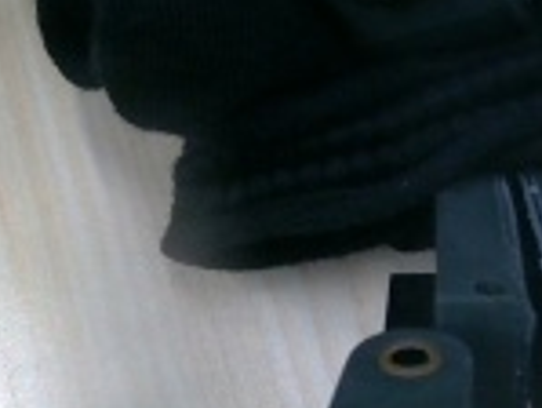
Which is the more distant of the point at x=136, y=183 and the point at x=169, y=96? point at x=136, y=183
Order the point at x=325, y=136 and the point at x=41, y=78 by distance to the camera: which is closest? point at x=325, y=136
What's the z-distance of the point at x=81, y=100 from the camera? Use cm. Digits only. 15.1
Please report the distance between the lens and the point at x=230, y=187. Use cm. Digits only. 11.6
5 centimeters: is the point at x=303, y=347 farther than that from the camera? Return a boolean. True
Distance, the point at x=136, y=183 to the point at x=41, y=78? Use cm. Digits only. 3.3
